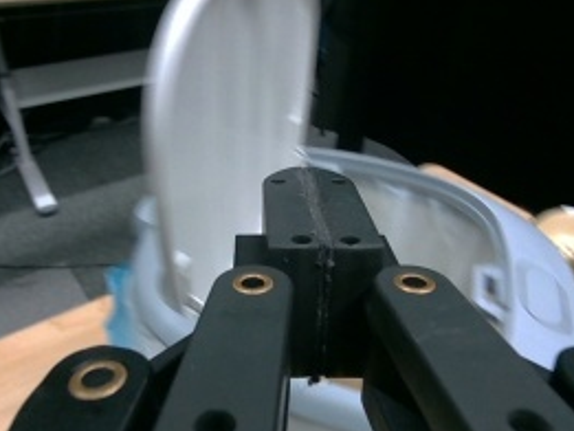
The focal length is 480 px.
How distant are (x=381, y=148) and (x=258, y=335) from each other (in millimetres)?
1908

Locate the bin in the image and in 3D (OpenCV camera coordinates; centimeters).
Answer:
(465, 245), at (11.0, 1.8, 29.9)

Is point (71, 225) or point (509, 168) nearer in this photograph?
point (509, 168)

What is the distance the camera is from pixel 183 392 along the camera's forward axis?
0.182 feet

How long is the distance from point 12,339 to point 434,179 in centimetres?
42.8

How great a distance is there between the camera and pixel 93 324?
1.626 feet

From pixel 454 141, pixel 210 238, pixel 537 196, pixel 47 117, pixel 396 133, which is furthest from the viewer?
pixel 47 117

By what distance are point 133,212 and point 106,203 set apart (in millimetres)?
118

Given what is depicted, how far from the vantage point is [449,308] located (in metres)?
0.07

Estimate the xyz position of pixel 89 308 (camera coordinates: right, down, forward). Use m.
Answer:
(-0.217, 0.102, 0.513)

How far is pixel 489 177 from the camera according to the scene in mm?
1514

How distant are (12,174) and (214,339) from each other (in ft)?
7.01

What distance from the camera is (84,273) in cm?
148.8

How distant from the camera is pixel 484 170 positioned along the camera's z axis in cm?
151.9

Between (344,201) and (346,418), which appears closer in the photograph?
(344,201)

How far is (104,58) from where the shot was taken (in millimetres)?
1999

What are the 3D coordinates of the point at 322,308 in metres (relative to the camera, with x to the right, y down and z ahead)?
(0.006, 0.017, 0.089)

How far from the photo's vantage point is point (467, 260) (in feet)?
0.97
